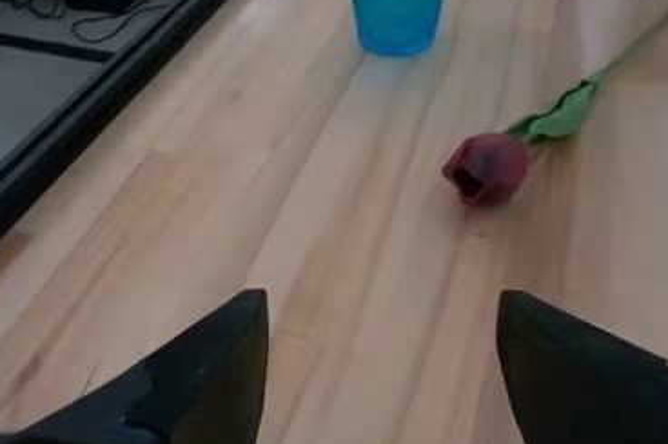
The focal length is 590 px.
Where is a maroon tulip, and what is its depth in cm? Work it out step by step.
Pixel: (485, 169)
Opposite edges: (443, 168), (527, 168)
Size in the image = 527 - 443 = 84 px
True size: about 4.1 cm
Distance from the camera = focal length * true size / size in the image = 590 * 4.1 / 84 = 28.8 cm
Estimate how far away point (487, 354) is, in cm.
24.2
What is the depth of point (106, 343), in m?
0.255
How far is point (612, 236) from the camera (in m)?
0.281
